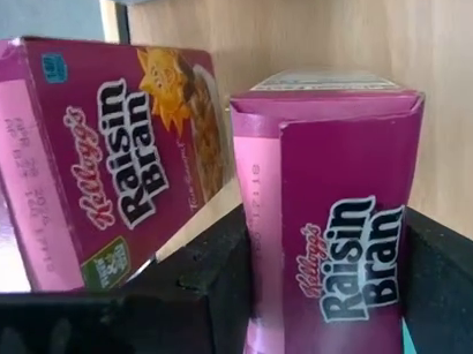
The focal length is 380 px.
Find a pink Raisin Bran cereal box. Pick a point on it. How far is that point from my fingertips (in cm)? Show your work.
Where the fingertips would meet: pixel (322, 215), depth ≈ 11.0 cm
Pink Raisin Bran cereal box: pixel (327, 125), depth ≈ 7.5 cm
Ahead = object depth - fingertip depth = 7.5 - 11.0 = -3.5 cm
Right of the fingertips ≈ -0.2 cm
Down from the fingertips ≈ -2.4 cm
Distance = sqrt(ahead^2 + right^2 + down^2) = sqrt((-3.5)^2 + (-0.2)^2 + (-2.4)^2) = 4.2 cm
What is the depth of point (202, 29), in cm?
20.0
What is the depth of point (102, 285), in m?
0.10
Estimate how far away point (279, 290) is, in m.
0.08
